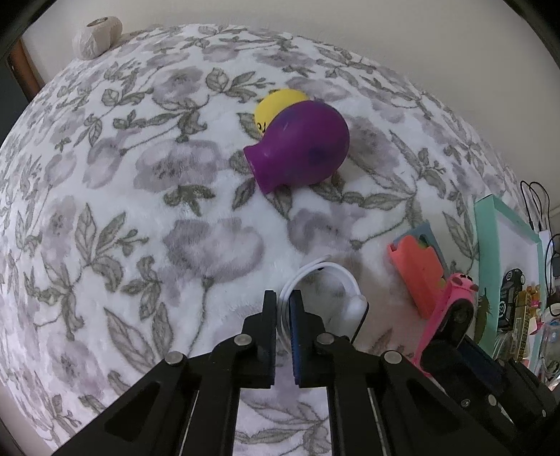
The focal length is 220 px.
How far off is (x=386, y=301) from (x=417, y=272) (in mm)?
30

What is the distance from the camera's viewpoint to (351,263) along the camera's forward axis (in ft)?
0.47

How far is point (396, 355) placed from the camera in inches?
2.42

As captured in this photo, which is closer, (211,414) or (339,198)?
(211,414)

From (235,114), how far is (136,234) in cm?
12.8

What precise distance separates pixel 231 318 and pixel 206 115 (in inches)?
6.55

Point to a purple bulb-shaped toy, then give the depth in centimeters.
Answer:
[301,147], 11.7 centimeters

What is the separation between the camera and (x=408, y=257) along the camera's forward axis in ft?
0.43

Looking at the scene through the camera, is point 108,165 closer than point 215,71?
Yes

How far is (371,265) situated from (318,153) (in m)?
0.09

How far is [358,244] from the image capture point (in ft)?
0.49

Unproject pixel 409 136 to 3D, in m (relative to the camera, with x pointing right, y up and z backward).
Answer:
(0.141, 0.102, -0.196)

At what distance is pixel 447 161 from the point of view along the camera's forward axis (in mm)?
195

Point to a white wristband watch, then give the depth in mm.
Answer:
(356, 305), 103 mm

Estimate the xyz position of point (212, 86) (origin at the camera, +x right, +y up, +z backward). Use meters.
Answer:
(-0.069, 0.147, -0.186)

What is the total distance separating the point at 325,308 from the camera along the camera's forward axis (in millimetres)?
133

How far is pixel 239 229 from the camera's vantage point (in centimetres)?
14.3

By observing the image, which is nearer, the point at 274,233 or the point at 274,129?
the point at 274,129

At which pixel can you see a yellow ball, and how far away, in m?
[276, 106], 0.133 m

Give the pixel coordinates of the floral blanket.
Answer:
(136,208)

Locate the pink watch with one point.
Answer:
(456, 291)

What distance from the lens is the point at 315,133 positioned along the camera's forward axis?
0.379 ft
